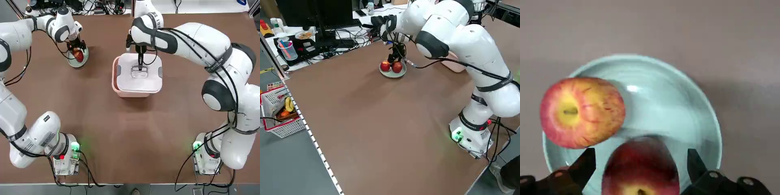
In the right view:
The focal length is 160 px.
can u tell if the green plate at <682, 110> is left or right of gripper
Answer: My answer: right.
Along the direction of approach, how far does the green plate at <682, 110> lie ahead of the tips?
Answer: Around 0.027 m to go.
